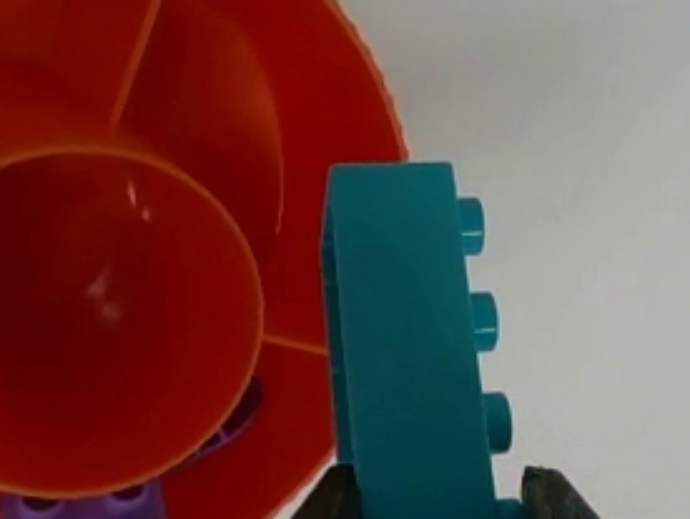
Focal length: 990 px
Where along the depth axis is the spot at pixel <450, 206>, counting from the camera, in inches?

5.7 inches

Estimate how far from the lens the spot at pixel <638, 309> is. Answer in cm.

38.2 centimeters

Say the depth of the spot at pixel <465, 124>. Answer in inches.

12.7 inches

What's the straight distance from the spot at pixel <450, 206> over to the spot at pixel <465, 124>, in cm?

18.2 centimeters

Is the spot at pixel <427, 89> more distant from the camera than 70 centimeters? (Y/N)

N

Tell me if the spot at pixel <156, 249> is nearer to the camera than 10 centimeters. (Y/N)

N

